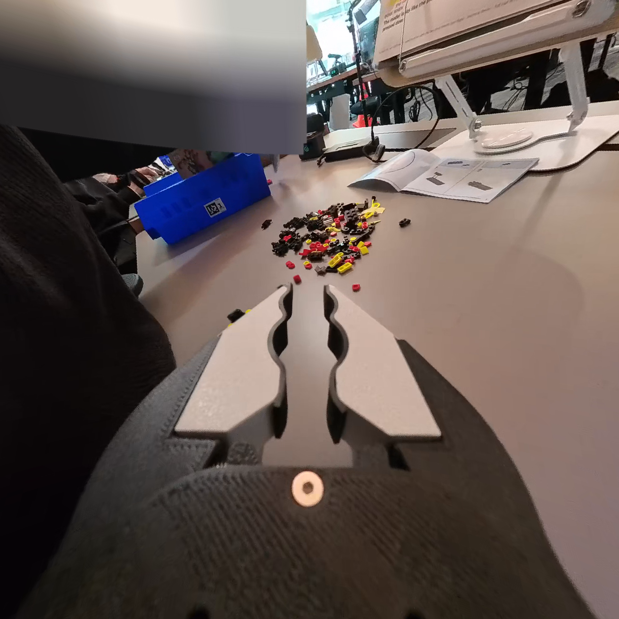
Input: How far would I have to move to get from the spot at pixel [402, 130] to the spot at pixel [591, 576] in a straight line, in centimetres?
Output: About 78.0 cm.
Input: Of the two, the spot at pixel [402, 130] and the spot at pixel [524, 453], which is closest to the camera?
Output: The spot at pixel [524, 453].
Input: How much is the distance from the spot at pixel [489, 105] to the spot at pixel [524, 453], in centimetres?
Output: About 283.2 cm.
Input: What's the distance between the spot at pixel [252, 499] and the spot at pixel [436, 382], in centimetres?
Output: About 5.7 cm.
